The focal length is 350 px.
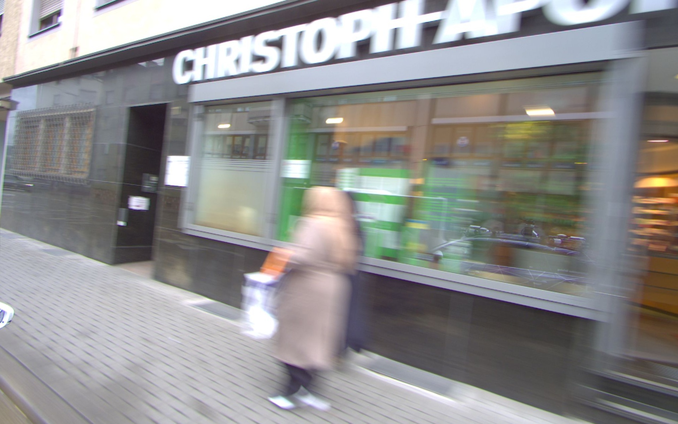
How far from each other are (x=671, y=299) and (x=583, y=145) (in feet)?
12.9

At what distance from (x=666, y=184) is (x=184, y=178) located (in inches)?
328

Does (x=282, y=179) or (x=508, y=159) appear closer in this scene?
(x=508, y=159)

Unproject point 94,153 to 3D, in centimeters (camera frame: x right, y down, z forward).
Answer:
(-485, -128, 688)

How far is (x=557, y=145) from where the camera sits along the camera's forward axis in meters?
3.19

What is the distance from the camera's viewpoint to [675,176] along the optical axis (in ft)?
20.1

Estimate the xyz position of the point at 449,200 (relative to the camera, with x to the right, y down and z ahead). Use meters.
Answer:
(1.17, -0.21, 3.75)

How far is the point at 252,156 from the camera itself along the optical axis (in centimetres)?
657

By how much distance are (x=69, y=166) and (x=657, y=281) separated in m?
11.0

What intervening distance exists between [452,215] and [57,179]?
8322mm

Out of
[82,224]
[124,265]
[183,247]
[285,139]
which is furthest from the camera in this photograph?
[82,224]

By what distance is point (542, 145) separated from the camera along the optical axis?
328 cm

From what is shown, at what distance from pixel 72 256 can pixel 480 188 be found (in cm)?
781

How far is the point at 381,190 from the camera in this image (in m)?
4.19

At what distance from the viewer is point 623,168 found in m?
2.91

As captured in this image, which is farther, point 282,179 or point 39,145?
point 39,145

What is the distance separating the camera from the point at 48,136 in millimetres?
8212

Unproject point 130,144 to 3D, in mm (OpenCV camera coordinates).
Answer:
(-3877, -1363, 6432)

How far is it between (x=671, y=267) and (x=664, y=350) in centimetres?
178

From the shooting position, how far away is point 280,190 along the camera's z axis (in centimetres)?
433

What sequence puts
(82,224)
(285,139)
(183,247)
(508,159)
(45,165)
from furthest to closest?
(45,165)
(82,224)
(183,247)
(285,139)
(508,159)

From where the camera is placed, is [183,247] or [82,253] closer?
[183,247]

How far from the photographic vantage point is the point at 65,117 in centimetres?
754
